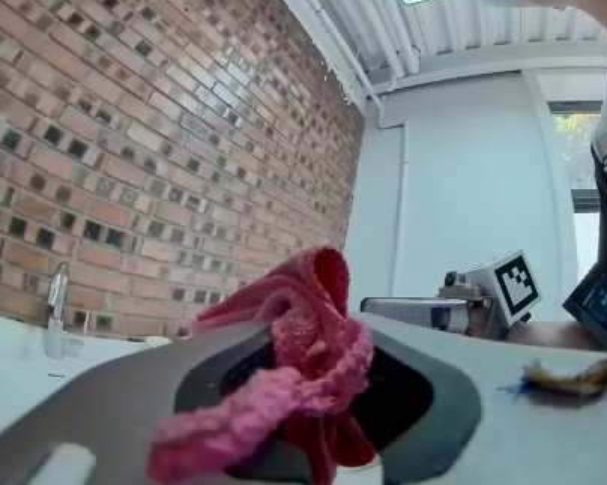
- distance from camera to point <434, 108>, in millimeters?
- Close to 1294 mm.
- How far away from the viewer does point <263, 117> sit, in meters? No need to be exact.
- Around 0.91 m.
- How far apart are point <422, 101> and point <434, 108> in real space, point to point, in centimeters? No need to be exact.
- About 14 cm, straight-line.
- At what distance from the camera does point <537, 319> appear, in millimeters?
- The depth is 774 mm.
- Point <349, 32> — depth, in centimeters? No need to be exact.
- 126 cm, roughly.
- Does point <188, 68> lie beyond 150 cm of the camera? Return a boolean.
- false
